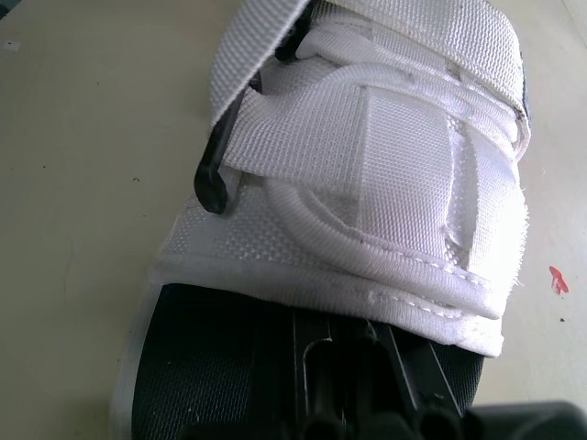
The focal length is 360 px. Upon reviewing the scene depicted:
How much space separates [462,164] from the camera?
7.8cm

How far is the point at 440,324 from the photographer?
7.1cm

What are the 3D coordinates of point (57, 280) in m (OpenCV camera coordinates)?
(-0.066, 0.017, 0.098)

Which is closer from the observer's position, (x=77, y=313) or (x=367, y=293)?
(x=367, y=293)

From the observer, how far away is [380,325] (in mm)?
66

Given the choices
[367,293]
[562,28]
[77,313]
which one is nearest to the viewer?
[367,293]

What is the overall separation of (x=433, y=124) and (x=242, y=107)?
1.63 inches

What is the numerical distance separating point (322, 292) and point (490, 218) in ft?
0.134

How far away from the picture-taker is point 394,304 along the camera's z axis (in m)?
0.065

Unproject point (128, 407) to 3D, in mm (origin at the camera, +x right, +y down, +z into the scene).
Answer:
(-37, 42, 79)

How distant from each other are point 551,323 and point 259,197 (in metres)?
0.129

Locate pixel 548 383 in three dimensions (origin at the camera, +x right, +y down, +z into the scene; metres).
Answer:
(0.088, 0.057, 0.124)

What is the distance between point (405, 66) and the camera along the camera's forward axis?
79mm

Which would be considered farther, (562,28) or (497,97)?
(562,28)

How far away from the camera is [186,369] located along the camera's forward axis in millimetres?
79

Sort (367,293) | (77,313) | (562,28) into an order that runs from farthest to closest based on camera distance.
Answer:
(562,28) → (77,313) → (367,293)

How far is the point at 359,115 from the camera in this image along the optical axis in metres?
0.073

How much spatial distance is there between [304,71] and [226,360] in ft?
0.218

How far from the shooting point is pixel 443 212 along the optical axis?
2.82 inches

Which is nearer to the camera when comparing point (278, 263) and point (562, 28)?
point (278, 263)

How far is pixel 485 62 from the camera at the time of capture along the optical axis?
8.2cm
